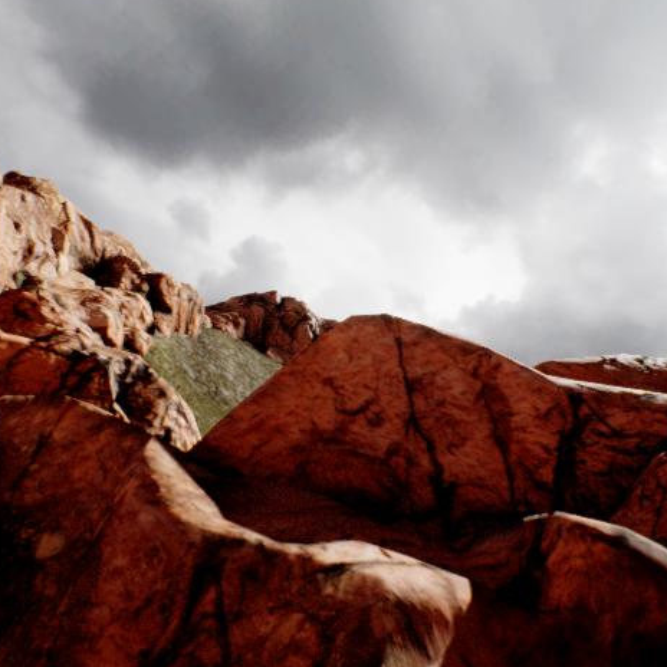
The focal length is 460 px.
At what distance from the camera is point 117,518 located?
11699 millimetres

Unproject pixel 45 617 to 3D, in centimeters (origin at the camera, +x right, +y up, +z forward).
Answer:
(-673, -660, 1124)

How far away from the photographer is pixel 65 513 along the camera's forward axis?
13.4 m

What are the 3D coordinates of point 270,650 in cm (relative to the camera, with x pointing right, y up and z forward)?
(-115, -579, 886)

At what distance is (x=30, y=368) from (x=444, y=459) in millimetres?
17417

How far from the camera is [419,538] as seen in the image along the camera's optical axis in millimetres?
14046

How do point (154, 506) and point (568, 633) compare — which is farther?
point (154, 506)

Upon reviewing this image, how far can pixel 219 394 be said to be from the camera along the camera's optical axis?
46.3 meters

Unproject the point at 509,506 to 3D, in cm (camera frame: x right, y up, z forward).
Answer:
(675, -659, 1809)

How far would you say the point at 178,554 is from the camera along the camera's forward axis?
1082 cm

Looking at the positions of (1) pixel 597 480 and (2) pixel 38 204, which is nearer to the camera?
(1) pixel 597 480

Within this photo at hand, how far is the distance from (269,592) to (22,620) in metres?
6.30

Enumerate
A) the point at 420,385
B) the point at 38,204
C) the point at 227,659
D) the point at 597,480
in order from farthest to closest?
the point at 38,204
the point at 420,385
the point at 597,480
the point at 227,659

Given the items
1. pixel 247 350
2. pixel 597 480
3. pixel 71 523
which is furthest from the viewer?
pixel 247 350

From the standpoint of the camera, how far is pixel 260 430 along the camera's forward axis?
20.7 metres

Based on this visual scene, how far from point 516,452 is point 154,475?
13.7 meters

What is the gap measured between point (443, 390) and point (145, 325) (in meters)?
33.4

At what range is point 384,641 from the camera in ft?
27.8

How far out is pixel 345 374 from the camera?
74.5ft

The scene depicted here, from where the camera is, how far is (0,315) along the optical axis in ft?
66.7

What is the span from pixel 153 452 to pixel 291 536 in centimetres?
516

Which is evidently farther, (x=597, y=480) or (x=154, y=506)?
(x=597, y=480)

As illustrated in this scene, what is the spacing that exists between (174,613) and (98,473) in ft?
19.5
